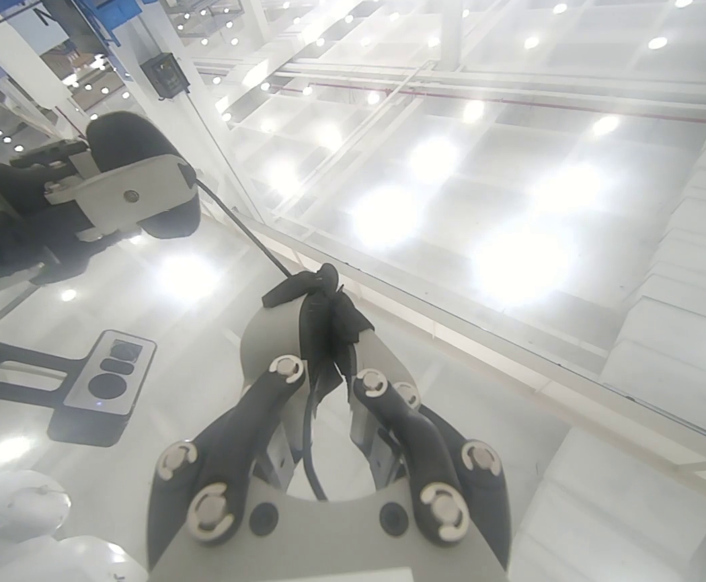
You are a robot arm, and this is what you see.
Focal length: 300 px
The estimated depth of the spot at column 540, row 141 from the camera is 372.6 cm.
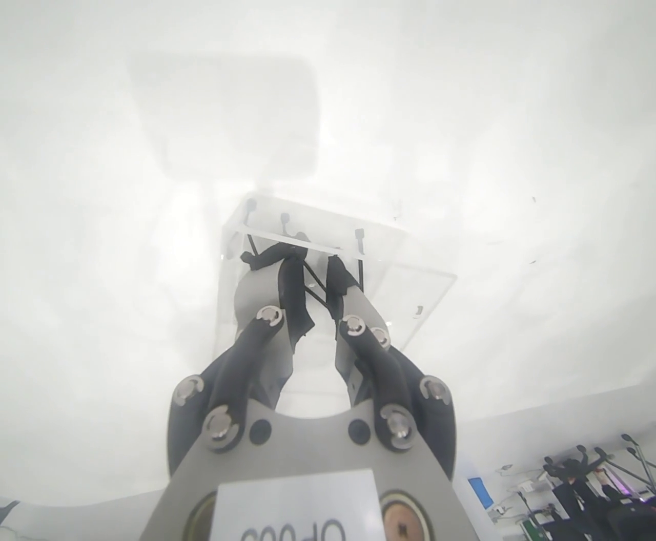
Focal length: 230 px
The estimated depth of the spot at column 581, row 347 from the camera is 20.9 cm.
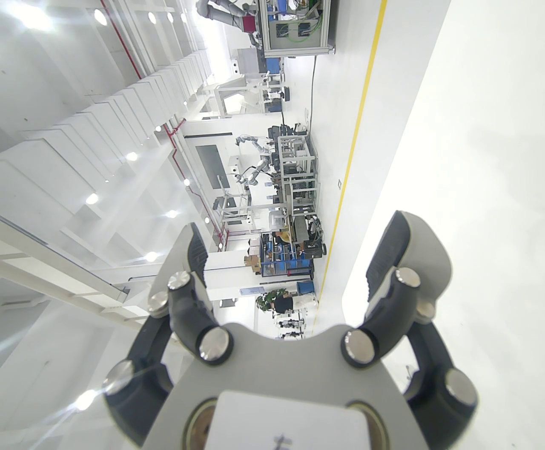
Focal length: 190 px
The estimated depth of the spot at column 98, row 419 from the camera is 373.9 cm.
